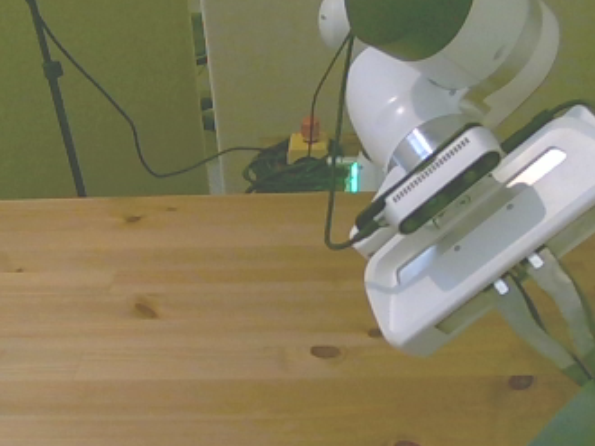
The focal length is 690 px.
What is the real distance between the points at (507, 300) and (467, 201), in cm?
7.9
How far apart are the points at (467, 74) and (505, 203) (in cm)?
10.1
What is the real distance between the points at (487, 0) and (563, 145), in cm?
10.8
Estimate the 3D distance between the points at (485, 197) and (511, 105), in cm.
9.9
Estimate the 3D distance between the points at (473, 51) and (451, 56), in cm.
1.5
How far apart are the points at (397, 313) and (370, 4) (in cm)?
21.2
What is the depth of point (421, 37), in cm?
45.9
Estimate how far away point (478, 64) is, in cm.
49.2
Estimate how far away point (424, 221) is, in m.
0.506
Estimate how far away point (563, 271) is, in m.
0.440
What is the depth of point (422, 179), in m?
0.494
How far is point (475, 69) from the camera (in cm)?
49.7
